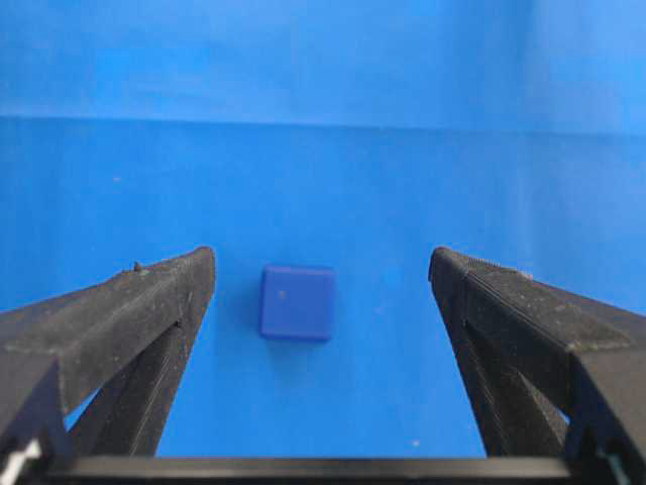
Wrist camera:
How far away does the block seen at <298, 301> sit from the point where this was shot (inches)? 13.3 inches
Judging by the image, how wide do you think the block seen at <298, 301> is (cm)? 4.0 centimeters
